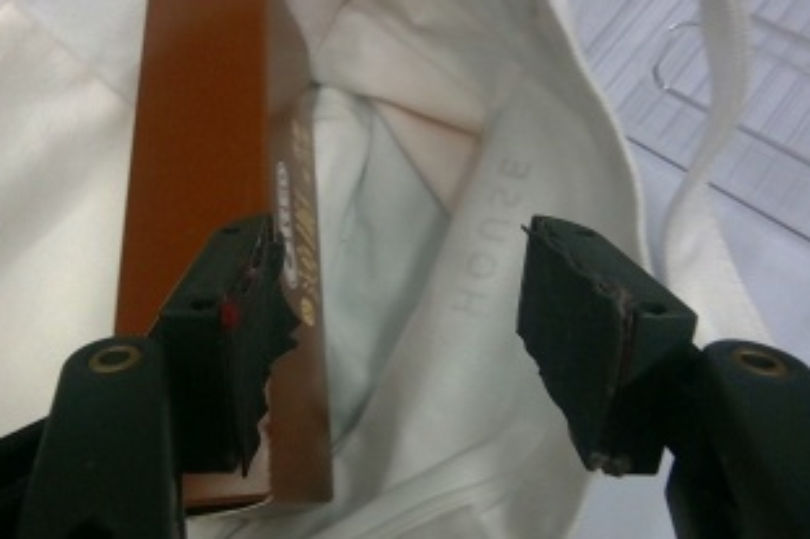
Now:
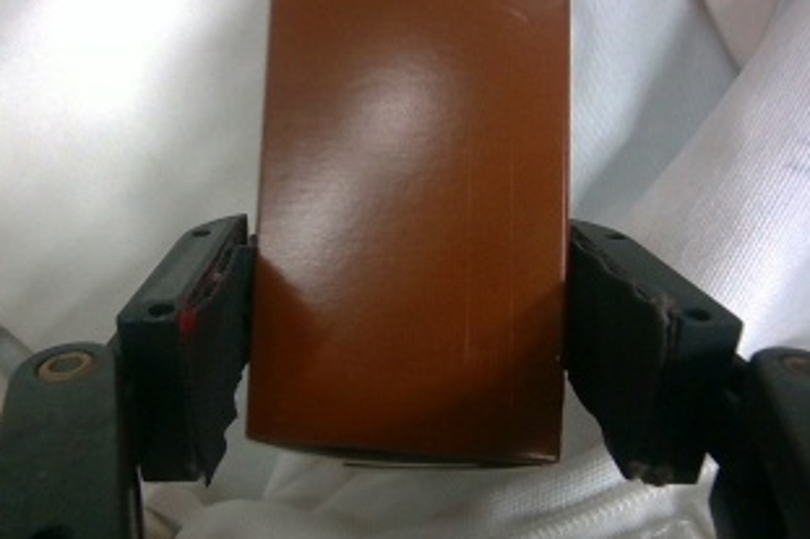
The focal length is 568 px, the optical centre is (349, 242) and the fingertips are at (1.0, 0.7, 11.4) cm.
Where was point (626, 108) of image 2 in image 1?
[403, 279]
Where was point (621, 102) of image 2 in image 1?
[400, 277]
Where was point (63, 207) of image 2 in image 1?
[21, 398]
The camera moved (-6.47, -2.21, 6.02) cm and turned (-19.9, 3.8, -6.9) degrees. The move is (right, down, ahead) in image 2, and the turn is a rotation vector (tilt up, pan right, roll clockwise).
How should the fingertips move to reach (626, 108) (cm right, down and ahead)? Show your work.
Match in image 1: (403, 279)
Lens distortion: small
Corrected for the turn = (403, 279) rotated by (19.9, -3.8, 6.9) degrees = (373, 82)
Parallax in x = 373 − 626 = -253 px
Pixels from centre = 373 − 349 = 24 px
Depth = (focal length × move right − pixels from centre × move ahead) ÷ parallax = (568 × (-6.47) − 24 × 6.02) ÷ (-253) = (-3674.96 − 144.48) ÷ (-253) = -3819.44 ÷ (-253) = 15.1 cm
Right of the camera = (x − centre x) × depth ÷ focal length = (626 − 349) × 15.1 ÷ 568 = 7.4 cm
Down from the camera = (y − centre y) × depth ÷ focal length = (108 − 242) × 15.1 ÷ 568 = -3.6 cm
Offset = (right, down, depth) − fingertips = (7.4, -3.6, 15.1) − (1.0, 0.7, 11.4) = (6.4, -4.3, 3.7) cm
Between the fingers? no
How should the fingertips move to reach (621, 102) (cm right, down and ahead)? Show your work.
Match in image 1: (400, 277)
Lens distortion: small
Corrected for the turn = (400, 277) rotated by (19.9, -3.8, 6.9) degrees = (371, 80)
Parallax in x = 371 − 621 = -250 px
Pixels from centre = 371 − 349 = 22 px
Depth = (focal length × move right − pixels from centre × move ahead) ÷ parallax = (568 × (-6.47) − 22 × 6.02) ÷ (-250) = (-3674.96 − 132.44) ÷ (-250) = -3807.4 ÷ (-250) = 15.2 cm
Right of the camera = (x − centre x) × depth ÷ focal length = (621 − 349) × 15.2 ÷ 568 = 7.3 cm
Down from the camera = (y − centre y) × depth ÷ focal length = (102 − 242) × 15.2 ÷ 568 = -3.7 cm
Offset = (right, down, depth) − fingertips = (7.3, -3.7, 15.2) − (1.0, 0.7, 11.4) = (6.3, -4.4, 3.8) cm
Between the fingers? no
